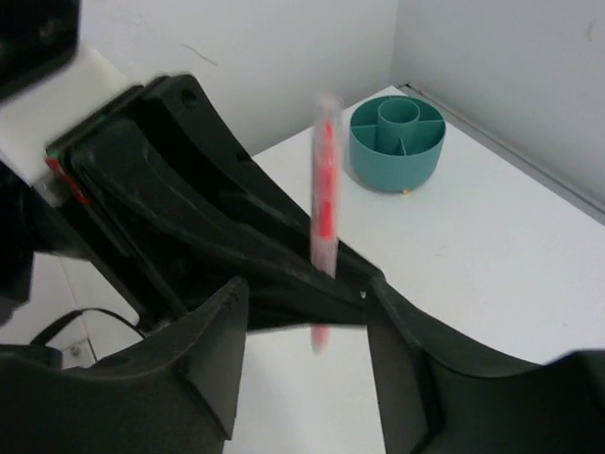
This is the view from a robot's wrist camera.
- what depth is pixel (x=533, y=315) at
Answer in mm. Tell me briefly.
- Relative to the camera, pixel (x=533, y=315) sits at a depth of 513 millimeters.
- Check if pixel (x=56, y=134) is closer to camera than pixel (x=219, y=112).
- Yes
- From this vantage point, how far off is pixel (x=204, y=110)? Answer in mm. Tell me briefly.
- The range from the camera to pixel (x=204, y=110) is 164 millimeters.
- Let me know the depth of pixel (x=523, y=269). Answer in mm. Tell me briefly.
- The camera sees pixel (x=523, y=269) at a depth of 554 millimeters.
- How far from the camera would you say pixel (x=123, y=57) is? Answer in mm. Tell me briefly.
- Looking through the camera, pixel (x=123, y=57) is about 581 millimeters away.
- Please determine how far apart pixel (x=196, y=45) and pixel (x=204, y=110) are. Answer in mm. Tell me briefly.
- Pixel (x=196, y=45) and pixel (x=204, y=110) are 540 millimeters apart.
